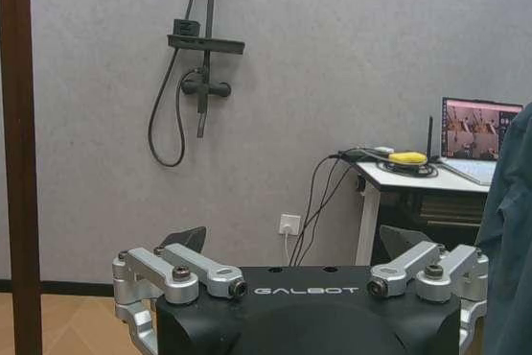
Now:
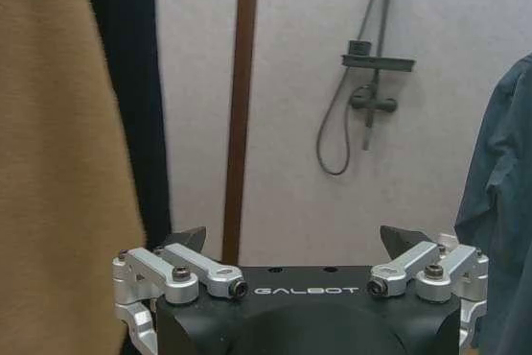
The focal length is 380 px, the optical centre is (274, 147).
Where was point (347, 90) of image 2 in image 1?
[177, 74]
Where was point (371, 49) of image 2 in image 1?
[200, 29]
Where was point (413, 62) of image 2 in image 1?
[243, 45]
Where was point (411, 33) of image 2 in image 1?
[240, 14]
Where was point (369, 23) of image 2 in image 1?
[196, 1]
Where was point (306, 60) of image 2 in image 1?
[128, 41]
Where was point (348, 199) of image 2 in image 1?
[186, 191]
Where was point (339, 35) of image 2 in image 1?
[164, 13]
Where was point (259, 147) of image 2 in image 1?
[80, 141]
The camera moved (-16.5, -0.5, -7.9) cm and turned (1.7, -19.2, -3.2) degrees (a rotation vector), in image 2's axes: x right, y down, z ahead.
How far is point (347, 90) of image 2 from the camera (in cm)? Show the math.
Same point in image 1: (177, 74)
Lens distortion: small
Without the rotation = (177, 74) rotated by (-1.7, 19.2, 3.2) degrees = (310, 86)
Shift in x = 310 - 347 = -37 px
Pixels from centre = 310 - 274 = 36 px
Depth = (focal length · move right - pixels from centre · move ahead) / shift = (380 · (-16.5) - 36 · (-7.9)) / (-37) = (-6270 - (-284.4)) / (-37) = -5985.6 / (-37) = 161.8 cm
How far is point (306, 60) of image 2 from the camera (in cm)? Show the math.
Same point in image 1: (128, 41)
Lens distortion: small
Without the rotation = (128, 41) rotated by (-1.7, 19.2, 3.2) degrees = (268, 55)
Shift in x = 268 - 306 = -38 px
Pixels from centre = 268 - 274 = -6 px
Depth = (focal length · move right - pixels from centre · move ahead) / shift = (380 · (-16.5) - (-6) · (-7.9)) / (-38) = (-6270 - 47.4) / (-38) = -6317.4 / (-38) = 166.2 cm
